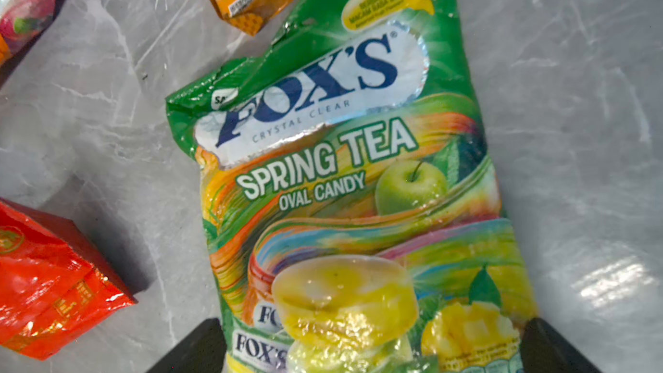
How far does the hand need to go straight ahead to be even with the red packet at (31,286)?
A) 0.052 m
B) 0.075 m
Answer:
A
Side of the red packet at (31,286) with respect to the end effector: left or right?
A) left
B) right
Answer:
A
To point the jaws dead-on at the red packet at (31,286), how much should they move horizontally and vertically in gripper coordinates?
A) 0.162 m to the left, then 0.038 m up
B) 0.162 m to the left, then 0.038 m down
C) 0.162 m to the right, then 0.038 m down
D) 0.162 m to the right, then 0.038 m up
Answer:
B
